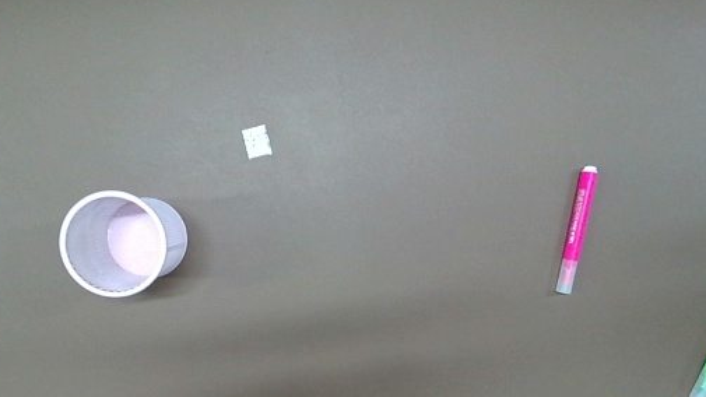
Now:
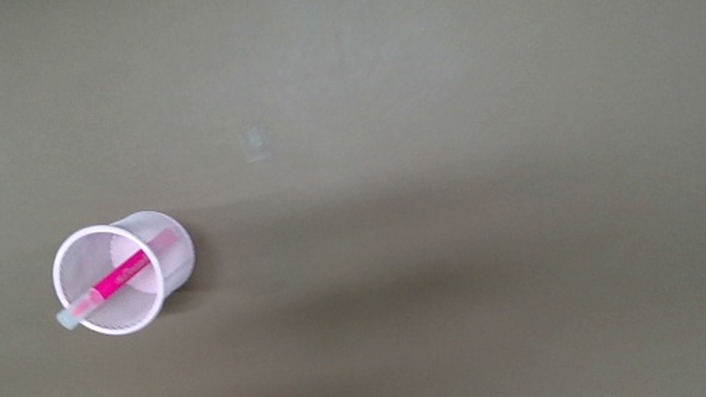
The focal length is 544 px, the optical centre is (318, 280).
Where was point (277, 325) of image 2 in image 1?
[259, 315]
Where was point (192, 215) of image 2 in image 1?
[189, 205]
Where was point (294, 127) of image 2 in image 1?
[293, 133]
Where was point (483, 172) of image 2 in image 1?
[455, 187]
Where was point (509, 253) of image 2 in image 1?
[475, 261]
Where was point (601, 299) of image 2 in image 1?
[554, 310]
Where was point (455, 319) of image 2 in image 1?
[424, 320]
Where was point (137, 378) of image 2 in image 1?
[116, 360]
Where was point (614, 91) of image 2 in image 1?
[565, 128]
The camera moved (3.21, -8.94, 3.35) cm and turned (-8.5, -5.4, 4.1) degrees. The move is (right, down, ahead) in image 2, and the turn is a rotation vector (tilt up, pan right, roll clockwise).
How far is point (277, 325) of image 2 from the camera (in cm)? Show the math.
Match in image 1: (259, 315)
Lens distortion: small
Without the rotation = (259, 315) rotated by (8.5, 5.4, -4.1) degrees = (310, 236)
Parallax in y = 236 - 325 = -89 px
Pixels from centre = 236 - 280 = -44 px
Depth = (focal length * move down - pixels from centre * move ahead) / parallax = (544 * (-8.94) - (-44) * 3.35) / (-89) = (-4863.36 - (-147.4)) / (-89) = -4715.96 / (-89) = 53.0 cm
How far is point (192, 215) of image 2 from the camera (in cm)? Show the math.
Match in image 1: (189, 205)
Lens distortion: small
Without the rotation = (189, 205) rotated by (8.5, 5.4, -4.1) degrees = (231, 130)
Parallax in y = 130 - 215 = -85 px
Pixels from centre = 130 - 280 = -150 px
Depth = (focal length * move down - pixels from centre * move ahead) / parallax = (544 * (-8.94) - (-150) * 3.35) / (-85) = (-4863.36 - (-502.5)) / (-85) = -4360.86 / (-85) = 51.3 cm
